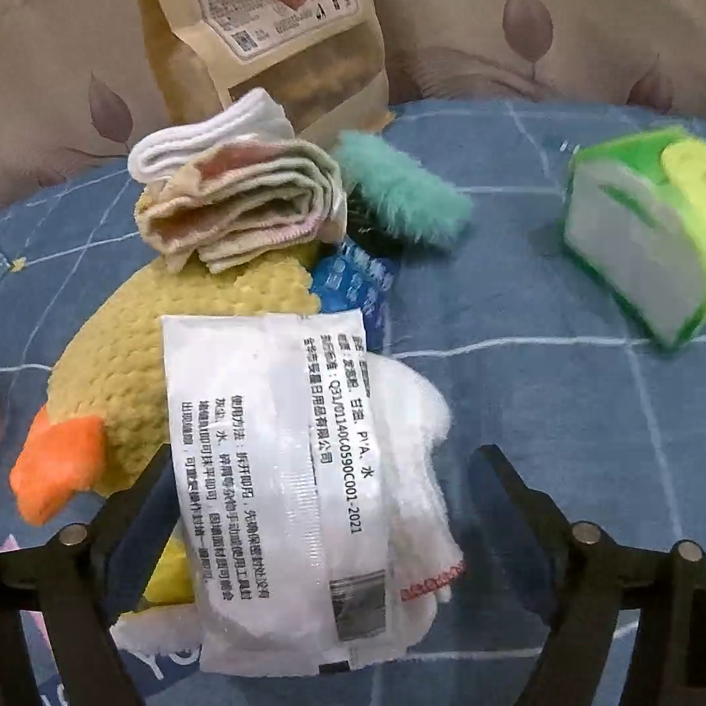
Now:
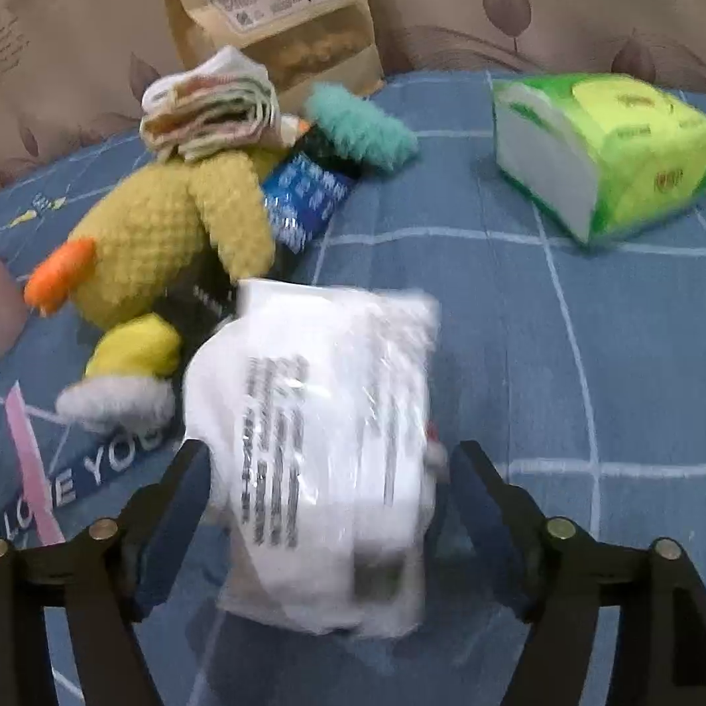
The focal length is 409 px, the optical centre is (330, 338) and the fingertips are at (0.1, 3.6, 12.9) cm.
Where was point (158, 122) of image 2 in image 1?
[169, 214]
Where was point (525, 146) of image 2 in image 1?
[610, 231]
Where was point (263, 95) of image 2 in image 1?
[323, 176]
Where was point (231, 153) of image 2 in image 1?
[277, 259]
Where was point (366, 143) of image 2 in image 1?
[426, 220]
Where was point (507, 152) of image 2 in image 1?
[581, 231]
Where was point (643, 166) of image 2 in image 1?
out of view
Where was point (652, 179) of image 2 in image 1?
out of view
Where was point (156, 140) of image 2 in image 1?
[168, 243]
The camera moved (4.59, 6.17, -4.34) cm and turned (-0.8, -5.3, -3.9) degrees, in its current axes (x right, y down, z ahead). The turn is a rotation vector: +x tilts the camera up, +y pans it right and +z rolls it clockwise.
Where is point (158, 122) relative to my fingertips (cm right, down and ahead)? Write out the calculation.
Match in image 1: (169, 214)
Lens distortion: too large to triangulate
Depth by eye ≈ 16.7 cm
Right of the camera ≈ -8.4 cm
Down from the camera ≈ -10.6 cm
Offset = (right, down, depth) - fingertips = (-8.4, -10.6, 16.7) - (0.1, 3.6, 12.9) = (-8.5, -14.2, 3.8) cm
Between the fingers? no
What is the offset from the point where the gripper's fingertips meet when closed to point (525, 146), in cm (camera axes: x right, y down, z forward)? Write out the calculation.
Match in image 1: (610, 231)
Lens distortion: too large to triangulate
Depth by eye ≈ 18.6 cm
Right of the camera ≈ 10.6 cm
Down from the camera ≈ -10.5 cm
Offset = (right, down, depth) - fingertips = (10.6, -10.5, 18.6) - (0.1, 3.6, 12.9) = (10.5, -14.1, 5.7) cm
Between the fingers? no
